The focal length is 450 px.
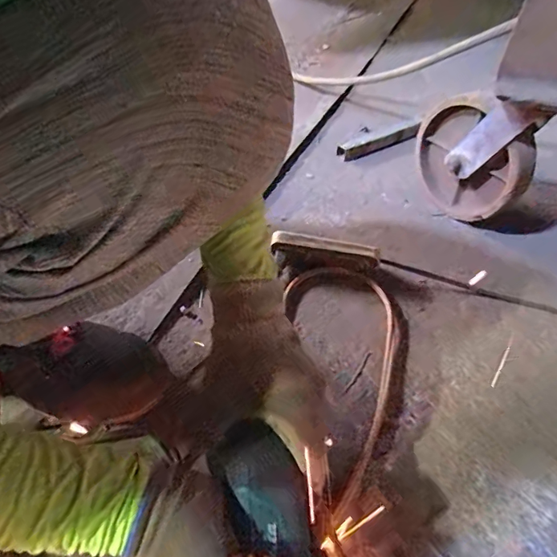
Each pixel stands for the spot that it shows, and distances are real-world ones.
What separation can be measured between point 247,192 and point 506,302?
1.759 feet

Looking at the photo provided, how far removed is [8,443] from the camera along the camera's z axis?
0.297 metres

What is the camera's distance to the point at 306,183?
833 mm

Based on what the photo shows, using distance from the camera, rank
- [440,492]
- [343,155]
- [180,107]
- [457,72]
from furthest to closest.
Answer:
1. [343,155]
2. [457,72]
3. [440,492]
4. [180,107]

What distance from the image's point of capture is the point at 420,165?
31.84 inches

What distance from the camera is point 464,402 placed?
524 mm

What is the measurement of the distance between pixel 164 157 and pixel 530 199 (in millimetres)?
782

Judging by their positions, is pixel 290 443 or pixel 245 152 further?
pixel 290 443

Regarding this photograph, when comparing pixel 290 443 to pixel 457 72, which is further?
pixel 457 72

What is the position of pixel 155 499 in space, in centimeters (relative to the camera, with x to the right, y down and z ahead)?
(-8.4, 15.1, 30.5)

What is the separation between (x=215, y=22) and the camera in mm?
187

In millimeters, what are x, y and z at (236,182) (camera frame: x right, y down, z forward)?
(-21, -48, 225)

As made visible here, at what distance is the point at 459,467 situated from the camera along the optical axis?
0.471 metres

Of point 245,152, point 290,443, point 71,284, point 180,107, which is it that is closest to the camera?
point 180,107

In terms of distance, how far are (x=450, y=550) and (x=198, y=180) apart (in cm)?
41.8

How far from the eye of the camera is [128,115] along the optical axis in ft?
0.653

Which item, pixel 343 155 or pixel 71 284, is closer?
pixel 71 284

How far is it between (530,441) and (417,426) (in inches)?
4.88

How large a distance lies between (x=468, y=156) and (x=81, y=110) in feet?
2.086

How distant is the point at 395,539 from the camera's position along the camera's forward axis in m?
0.427

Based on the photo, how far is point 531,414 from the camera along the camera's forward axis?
519 mm

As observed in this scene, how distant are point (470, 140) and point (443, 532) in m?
0.546

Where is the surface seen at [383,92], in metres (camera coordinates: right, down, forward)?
(0.264, -0.468, 1.126)
